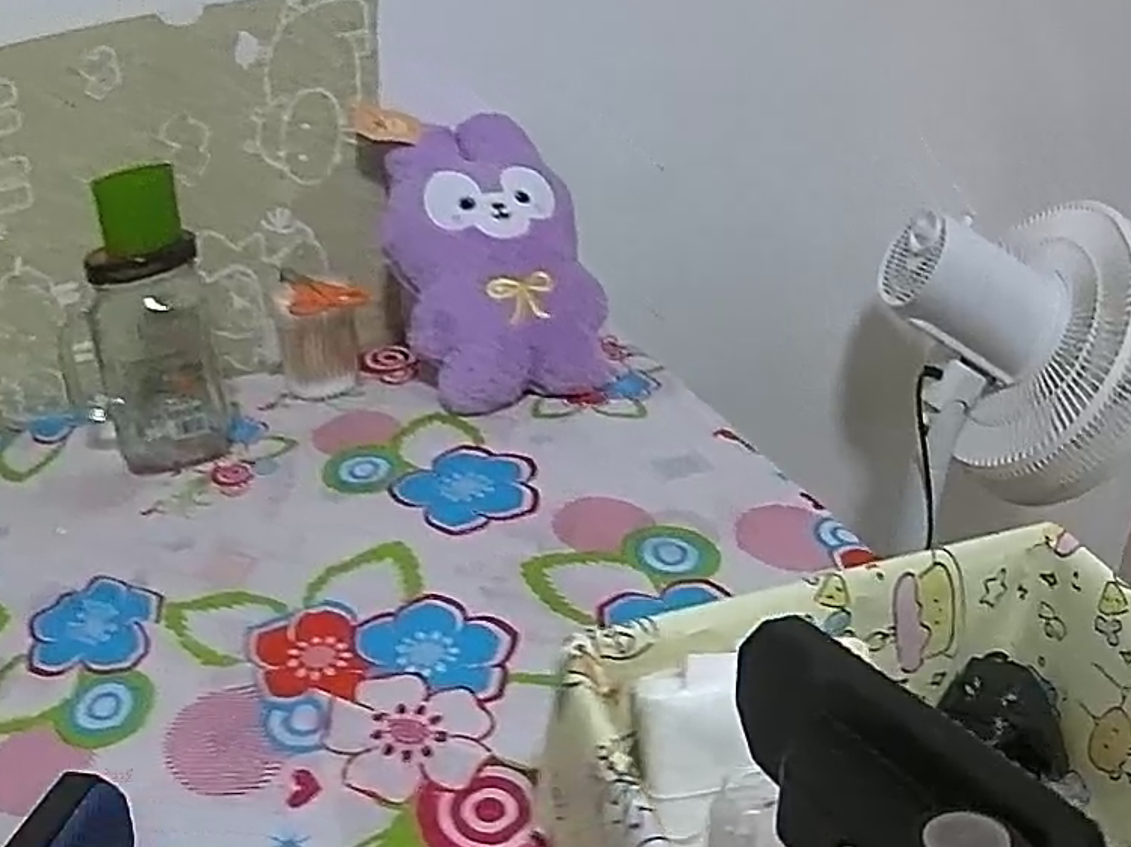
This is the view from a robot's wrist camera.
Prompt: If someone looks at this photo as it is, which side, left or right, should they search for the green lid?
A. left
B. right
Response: A

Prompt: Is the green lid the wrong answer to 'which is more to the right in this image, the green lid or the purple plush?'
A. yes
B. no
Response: A

